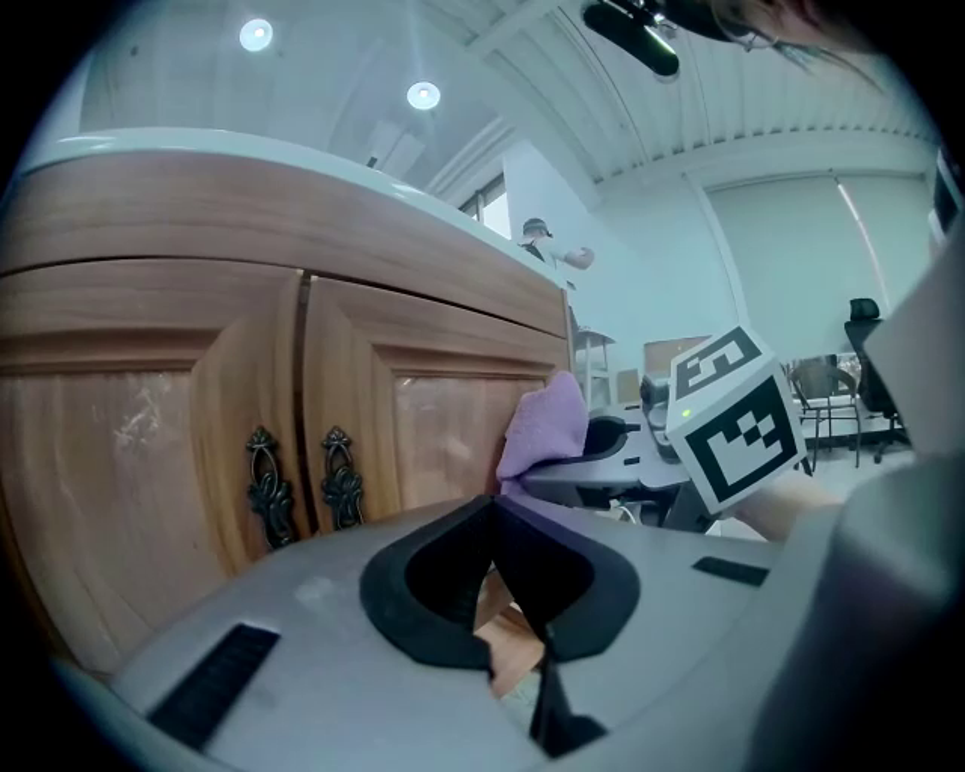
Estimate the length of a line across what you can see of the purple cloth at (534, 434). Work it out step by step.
True size ≈ 7.9 cm
Opposite edges: (502, 454), (584, 404)
Size in pixels = sqrt((584 - 502)^2 + (454 - 404)^2) = 96 px
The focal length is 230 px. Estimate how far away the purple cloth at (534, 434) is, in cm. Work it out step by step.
Distance = focal length * true size / size in pixels = 230 * 7.9 / 96 = 18.9 cm
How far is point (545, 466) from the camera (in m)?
0.165
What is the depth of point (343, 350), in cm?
10.6
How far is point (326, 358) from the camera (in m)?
0.100
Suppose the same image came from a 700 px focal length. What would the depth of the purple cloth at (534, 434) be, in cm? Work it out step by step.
Distance = focal length * true size / size in pixels = 700 * 7.9 / 96 = 57.6 cm
